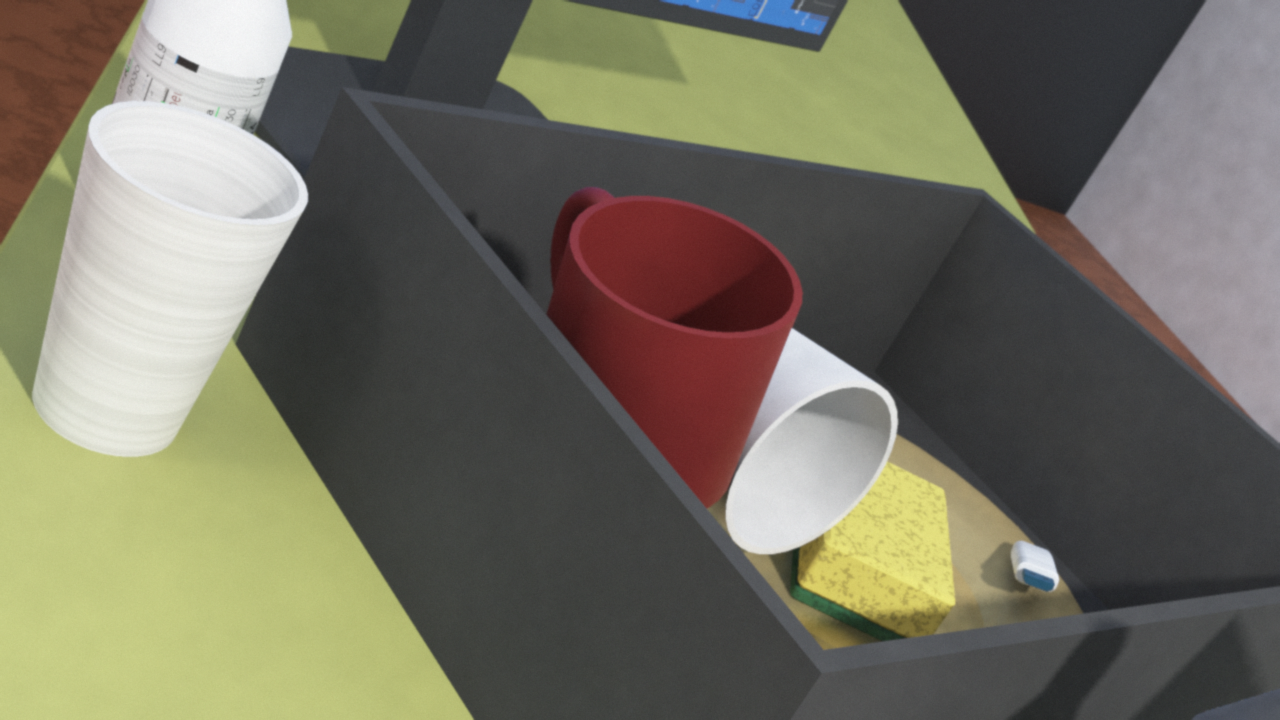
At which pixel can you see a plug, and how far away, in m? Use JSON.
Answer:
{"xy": [1034, 566], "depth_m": 0.759}

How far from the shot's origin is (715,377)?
0.548m

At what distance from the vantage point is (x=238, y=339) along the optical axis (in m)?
0.675

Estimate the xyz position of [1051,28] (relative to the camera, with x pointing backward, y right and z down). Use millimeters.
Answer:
(-3929, 956, -770)

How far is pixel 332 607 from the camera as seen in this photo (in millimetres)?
572

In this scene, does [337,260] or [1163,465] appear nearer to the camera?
[337,260]

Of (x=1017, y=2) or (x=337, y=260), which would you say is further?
(x=1017, y=2)

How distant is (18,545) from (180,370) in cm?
7.9

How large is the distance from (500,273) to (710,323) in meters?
0.096

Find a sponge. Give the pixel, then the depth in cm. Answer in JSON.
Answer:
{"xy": [882, 561], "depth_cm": 68.7}

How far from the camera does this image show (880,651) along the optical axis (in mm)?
471

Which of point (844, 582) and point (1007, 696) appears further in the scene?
point (844, 582)

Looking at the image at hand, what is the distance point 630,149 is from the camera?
71.9 centimetres

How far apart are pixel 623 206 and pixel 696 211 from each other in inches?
1.08

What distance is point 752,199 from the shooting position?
0.785 m

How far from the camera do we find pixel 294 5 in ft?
3.300

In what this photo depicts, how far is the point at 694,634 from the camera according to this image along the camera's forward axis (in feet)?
1.587

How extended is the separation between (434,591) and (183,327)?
0.122m

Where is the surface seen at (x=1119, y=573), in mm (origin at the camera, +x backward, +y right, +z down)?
(-824, 234, 104)
